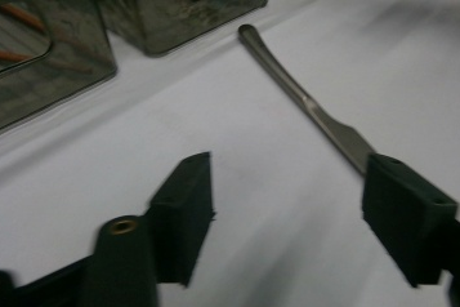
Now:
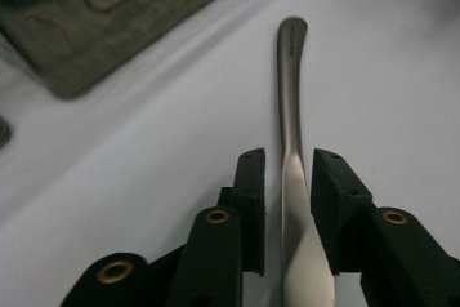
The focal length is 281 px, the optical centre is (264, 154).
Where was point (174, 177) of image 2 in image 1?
[224, 105]
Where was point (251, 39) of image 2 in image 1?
[276, 38]
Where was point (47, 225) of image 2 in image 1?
[142, 120]
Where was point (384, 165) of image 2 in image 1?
[364, 115]
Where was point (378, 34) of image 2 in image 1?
[364, 44]
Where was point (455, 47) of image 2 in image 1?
[417, 57]
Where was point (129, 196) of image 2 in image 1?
[195, 112]
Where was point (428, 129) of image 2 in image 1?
[395, 100]
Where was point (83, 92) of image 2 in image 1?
[163, 53]
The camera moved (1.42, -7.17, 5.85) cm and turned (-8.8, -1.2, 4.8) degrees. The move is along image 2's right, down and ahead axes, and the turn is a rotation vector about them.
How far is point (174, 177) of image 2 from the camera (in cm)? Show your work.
In image 1: (224, 105)
Lens distortion: small
Without the rotation = (224, 105) rotated by (8.8, 1.2, -4.8) degrees = (223, 63)
Disparity in y = 63 - 177 = -114 px
Pixels from centre = 63 - 154 = -91 px
Depth = (focal length × move down - pixels from centre × move ahead) / disparity = (281 × (-7.17) - (-91) × 5.85) / (-114) = (-2014.77 - (-532.35)) / (-114) = -1482.42 / (-114) = 13.0 cm
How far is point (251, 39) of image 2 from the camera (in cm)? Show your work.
In image 1: (276, 38)
Lens distortion: small
Without the rotation = (276, 38) rotated by (8.8, 1.2, -4.8) degrees = (271, -17)
Disparity in y = -17 - 39 = -56 px
Pixels from centre = -17 - 154 = -171 px
Depth = (focal length × move down - pixels from centre × move ahead) / disparity = (281 × (-7.17) - (-171) × 5.85) / (-56) = (-2014.77 - (-1000.35)) / (-56) = -1014.42 / (-56) = 18.1 cm
